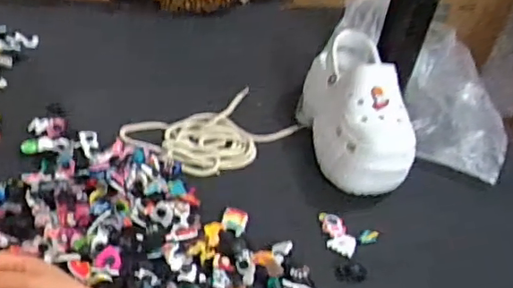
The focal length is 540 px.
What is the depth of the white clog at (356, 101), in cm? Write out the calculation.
Endpoints: (340, 31), (387, 193)
Real size ≈ 22.0 cm
Size in the image = √((387 - 340)² + (193 - 31)²) = 169 px
Depth = focal length · real size / size in the image = 540 · 22.0 / 169 = 70.3 cm
